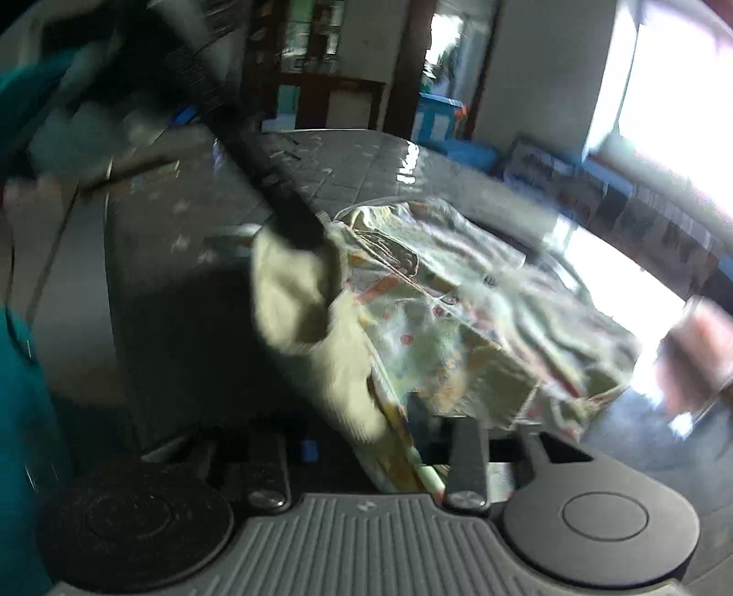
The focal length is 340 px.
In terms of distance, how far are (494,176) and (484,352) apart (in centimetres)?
179.7

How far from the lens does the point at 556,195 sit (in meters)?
1.575

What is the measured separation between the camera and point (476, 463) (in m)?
0.069

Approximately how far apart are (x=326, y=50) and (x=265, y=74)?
1326 mm

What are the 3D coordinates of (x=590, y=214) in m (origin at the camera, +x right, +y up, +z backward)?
(1.215, 0.557, -1.497)

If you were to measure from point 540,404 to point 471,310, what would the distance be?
105 mm

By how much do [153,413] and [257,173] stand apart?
14.5 cm

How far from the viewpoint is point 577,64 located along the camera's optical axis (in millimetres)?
1319

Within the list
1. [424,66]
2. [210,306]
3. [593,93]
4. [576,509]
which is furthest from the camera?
[424,66]

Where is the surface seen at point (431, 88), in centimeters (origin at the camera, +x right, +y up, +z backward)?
(77.7, 274.9, -337.0)

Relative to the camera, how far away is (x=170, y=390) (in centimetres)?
17.8

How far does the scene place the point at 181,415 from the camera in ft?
0.551

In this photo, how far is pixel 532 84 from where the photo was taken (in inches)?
63.18

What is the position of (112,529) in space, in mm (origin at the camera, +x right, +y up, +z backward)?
(-44, -36, -37)

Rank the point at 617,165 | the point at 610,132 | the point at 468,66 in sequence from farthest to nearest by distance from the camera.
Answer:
1. the point at 468,66
2. the point at 610,132
3. the point at 617,165

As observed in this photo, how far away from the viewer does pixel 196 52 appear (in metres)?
0.089

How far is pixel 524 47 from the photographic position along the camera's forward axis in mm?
1501

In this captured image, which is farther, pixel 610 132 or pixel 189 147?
pixel 610 132

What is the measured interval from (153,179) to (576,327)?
0.585m

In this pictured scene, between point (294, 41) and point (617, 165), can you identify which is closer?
point (617, 165)

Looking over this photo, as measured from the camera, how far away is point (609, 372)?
0.753ft

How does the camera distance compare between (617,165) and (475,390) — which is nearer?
(475,390)

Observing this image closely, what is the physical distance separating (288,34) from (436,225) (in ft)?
16.399
